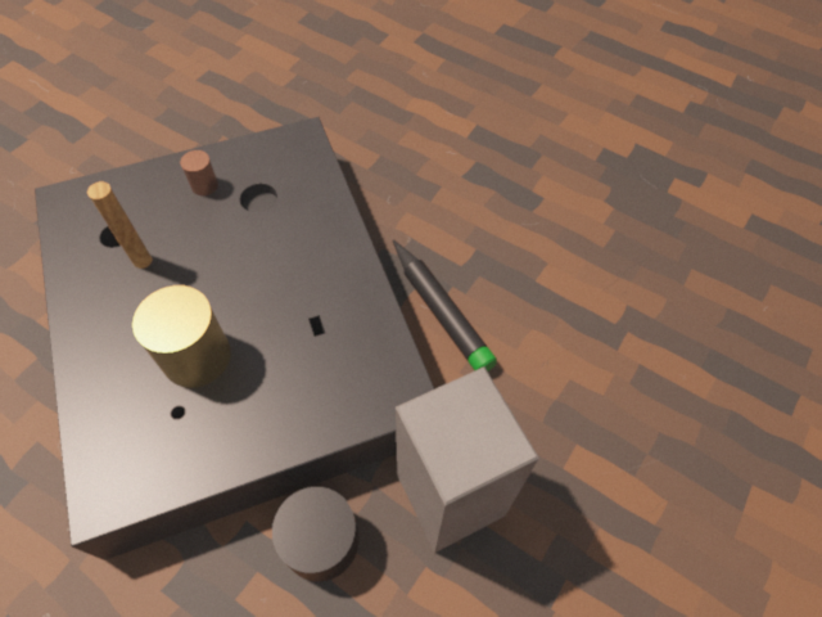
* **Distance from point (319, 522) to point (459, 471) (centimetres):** 8 cm
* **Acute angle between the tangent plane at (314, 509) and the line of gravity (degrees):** 90 degrees
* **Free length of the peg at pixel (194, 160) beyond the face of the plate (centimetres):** 2 cm
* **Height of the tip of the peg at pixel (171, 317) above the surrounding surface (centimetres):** 3 cm
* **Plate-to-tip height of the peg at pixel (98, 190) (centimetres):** 5 cm
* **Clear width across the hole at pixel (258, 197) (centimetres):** 2 cm
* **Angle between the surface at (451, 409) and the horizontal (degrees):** 0 degrees
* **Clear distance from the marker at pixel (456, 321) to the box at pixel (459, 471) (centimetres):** 3 cm
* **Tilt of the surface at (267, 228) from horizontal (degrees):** 0 degrees
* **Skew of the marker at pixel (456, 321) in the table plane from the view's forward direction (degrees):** 32 degrees
